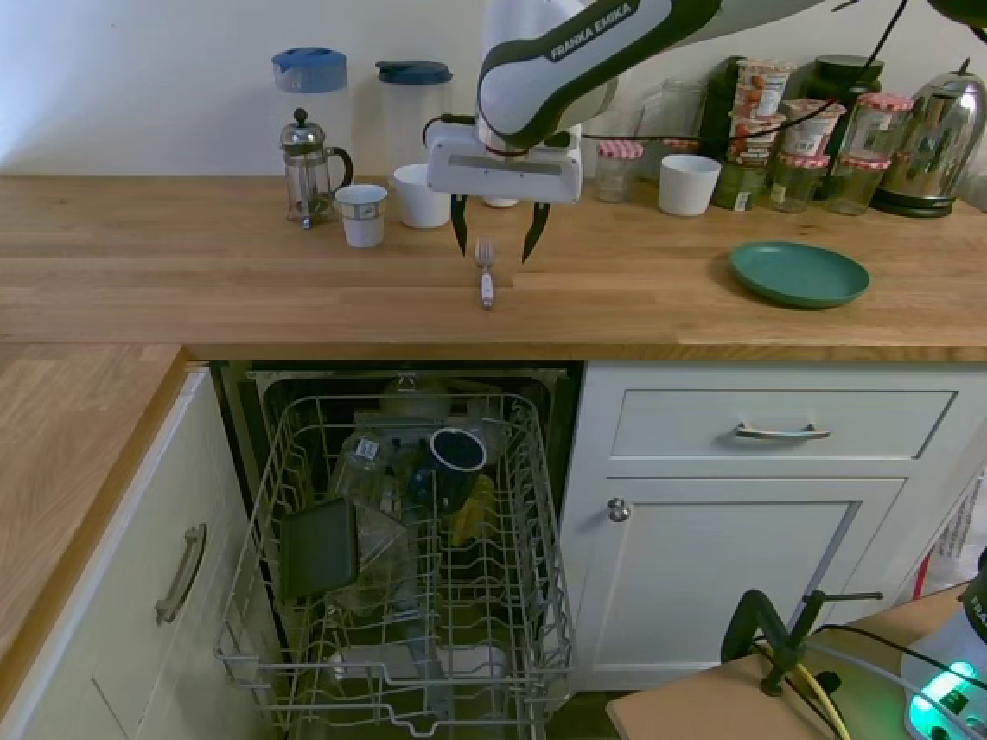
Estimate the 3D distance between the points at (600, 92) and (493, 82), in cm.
11.7
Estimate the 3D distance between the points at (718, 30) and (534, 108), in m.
0.166
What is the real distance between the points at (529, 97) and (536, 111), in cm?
1.4
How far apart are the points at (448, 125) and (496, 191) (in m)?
0.100
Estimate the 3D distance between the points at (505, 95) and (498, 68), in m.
0.026
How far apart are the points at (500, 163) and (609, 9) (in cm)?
29.5
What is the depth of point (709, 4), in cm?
52.7
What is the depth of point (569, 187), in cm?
86.1
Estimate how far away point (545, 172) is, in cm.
85.4
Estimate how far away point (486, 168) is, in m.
0.859
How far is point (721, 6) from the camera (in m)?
0.530
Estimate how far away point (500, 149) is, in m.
0.828
